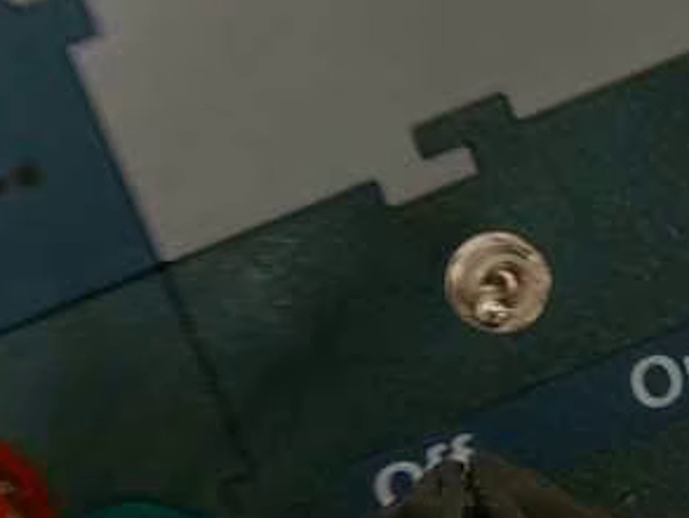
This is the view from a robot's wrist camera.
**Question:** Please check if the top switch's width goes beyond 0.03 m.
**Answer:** No

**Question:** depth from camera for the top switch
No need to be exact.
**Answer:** 0.17 m

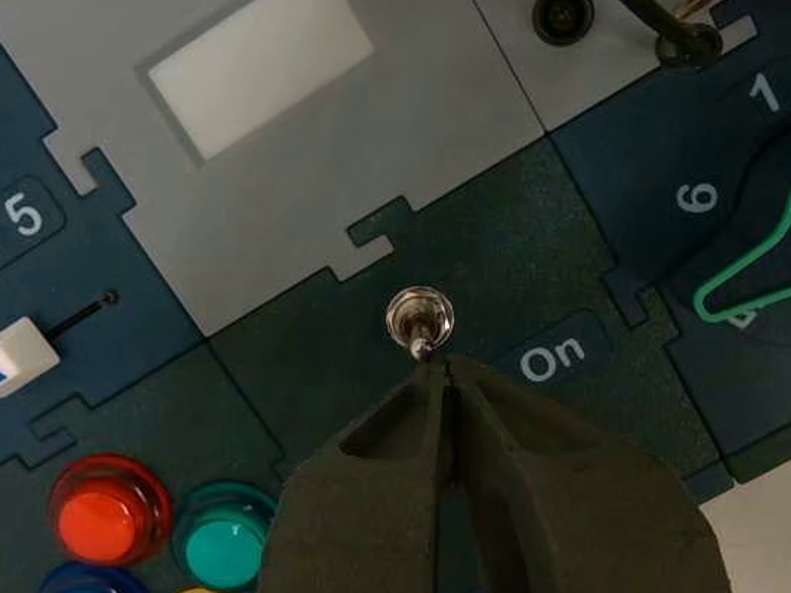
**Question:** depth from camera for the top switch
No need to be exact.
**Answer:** 0.16 m

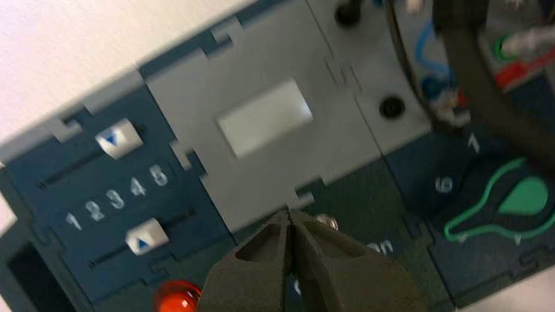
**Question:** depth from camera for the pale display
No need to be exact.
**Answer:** 0.18 m

